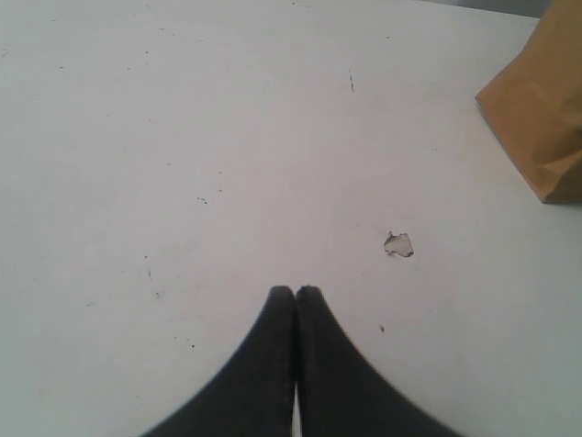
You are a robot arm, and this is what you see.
The direct distance between the small scrap at pixel (397, 243) and pixel (555, 346) works out to 11.0 cm.
For pixel (123, 251) versus pixel (104, 127), the deeper object is pixel (104, 127).
Between pixel (54, 425) and the bag at pixel (542, 119), the object deeper in the scene is the bag at pixel (542, 119).
Relative to the camera, pixel (87, 285) sits at a depth of 26.3 cm.
The real-world distance between the bag at pixel (542, 119) and pixel (87, 285) is approximately 34.4 cm.
Between pixel (91, 39) and pixel (327, 222), the more distant from the lens is pixel (91, 39).
From the lens, the small scrap at pixel (397, 243) is about 31.8 cm away.
